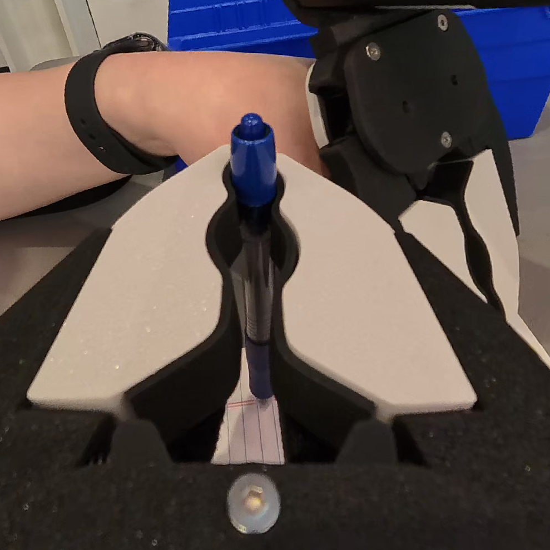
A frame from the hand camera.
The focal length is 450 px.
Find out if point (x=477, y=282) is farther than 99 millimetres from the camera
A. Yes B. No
A. Yes

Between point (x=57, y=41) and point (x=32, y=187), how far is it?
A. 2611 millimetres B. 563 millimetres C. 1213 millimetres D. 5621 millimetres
A. 2611 millimetres

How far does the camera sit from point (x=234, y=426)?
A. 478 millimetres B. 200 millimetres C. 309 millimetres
B. 200 millimetres

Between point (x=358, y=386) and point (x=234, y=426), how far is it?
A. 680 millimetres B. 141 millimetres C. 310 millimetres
B. 141 millimetres

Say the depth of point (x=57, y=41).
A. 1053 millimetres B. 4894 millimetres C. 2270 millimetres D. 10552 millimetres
C. 2270 millimetres

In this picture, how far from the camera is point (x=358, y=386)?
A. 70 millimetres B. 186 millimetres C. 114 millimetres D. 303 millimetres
A. 70 millimetres

